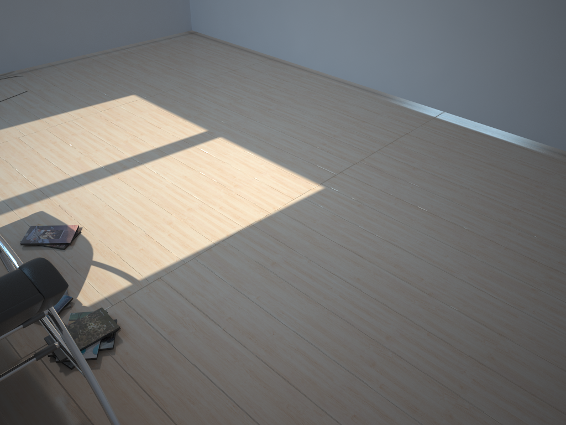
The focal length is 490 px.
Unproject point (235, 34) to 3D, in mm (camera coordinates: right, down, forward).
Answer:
(-637, -2367, 6528)

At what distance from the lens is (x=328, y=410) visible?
221 cm

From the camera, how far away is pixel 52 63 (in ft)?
19.2

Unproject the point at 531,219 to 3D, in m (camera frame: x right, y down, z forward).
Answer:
(1.76, 0.05, 3.48)

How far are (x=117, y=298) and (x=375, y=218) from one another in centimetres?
178

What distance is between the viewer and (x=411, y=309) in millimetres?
2737

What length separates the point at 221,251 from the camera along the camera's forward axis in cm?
311

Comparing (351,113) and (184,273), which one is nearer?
(184,273)

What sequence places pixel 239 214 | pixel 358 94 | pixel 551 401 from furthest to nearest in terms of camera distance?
pixel 358 94 > pixel 239 214 > pixel 551 401

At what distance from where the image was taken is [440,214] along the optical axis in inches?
138

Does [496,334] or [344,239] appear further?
[344,239]

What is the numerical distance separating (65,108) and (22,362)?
3468 millimetres

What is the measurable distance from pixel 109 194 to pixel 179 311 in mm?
1350

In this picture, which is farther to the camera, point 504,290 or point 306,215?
point 306,215

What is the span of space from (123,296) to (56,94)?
129 inches

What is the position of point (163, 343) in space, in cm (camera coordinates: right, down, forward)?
(-61, 67, 250)

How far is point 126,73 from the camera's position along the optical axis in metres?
5.70

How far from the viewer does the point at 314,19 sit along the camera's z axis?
5534 millimetres

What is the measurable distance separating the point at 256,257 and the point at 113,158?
1736 mm

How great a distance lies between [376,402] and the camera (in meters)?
2.25

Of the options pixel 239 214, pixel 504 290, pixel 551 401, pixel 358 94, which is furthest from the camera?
pixel 358 94

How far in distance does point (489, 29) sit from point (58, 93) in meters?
4.29

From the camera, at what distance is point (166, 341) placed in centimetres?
252
